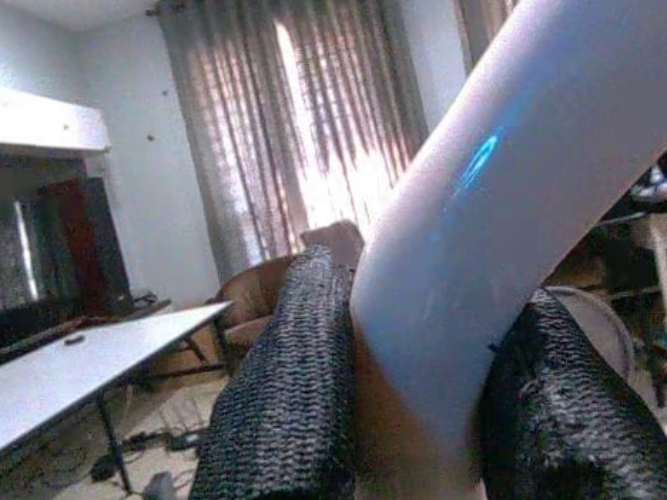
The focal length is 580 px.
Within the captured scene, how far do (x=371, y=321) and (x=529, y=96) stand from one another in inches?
1.31

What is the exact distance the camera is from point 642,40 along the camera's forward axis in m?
0.061

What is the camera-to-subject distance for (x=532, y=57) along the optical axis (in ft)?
0.211

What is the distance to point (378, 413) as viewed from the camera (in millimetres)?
75

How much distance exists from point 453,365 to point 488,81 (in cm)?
3.5

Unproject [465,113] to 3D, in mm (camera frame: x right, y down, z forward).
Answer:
(16, -17, 69)

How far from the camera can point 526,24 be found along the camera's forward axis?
66mm

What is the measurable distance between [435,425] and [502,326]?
16 millimetres

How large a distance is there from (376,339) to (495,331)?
1.5cm

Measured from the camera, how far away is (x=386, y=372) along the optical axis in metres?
0.073

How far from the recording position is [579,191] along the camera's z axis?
0.066 meters

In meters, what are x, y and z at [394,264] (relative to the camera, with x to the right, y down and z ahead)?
(0.008, 0.002, 0.072)

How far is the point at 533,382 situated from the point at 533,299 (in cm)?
1.4

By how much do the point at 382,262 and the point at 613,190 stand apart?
0.029 meters

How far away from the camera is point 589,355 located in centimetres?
6.7

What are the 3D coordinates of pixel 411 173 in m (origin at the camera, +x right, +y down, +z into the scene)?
(0.010, -0.010, 0.074)

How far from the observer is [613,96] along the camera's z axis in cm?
6.3

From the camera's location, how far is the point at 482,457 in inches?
2.93
